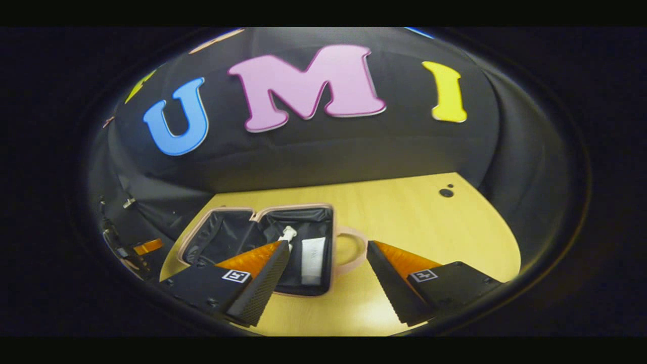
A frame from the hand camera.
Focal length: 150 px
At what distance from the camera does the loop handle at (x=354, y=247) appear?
About 13.2 inches.
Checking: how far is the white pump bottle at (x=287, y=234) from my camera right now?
About 14.4 inches.
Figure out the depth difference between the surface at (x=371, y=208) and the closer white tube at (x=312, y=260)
About 5.1 inches.
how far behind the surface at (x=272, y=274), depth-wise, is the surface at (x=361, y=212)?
About 13.6 inches.
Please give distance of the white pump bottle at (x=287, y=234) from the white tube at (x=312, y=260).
About 3.9 inches.
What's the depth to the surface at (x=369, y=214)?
About 16.8 inches.
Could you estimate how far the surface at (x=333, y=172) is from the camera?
About 20.7 inches.
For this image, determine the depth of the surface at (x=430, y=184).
About 18.8 inches.
